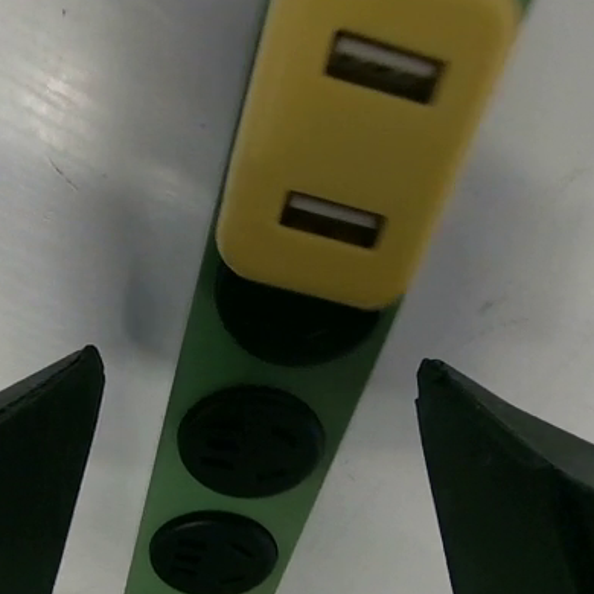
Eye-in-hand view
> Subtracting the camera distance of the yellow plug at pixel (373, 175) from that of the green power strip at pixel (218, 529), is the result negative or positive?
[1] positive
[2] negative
1
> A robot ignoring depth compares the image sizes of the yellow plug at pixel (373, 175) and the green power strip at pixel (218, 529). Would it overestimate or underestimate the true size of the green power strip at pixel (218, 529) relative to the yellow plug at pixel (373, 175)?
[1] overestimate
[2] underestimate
2
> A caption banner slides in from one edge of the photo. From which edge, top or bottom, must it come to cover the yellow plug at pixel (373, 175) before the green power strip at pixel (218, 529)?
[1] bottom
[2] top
2
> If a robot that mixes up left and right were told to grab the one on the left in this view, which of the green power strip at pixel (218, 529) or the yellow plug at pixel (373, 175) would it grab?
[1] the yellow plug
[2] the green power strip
1
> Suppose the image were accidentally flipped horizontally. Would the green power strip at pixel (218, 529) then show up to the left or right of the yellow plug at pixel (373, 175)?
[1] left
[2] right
2
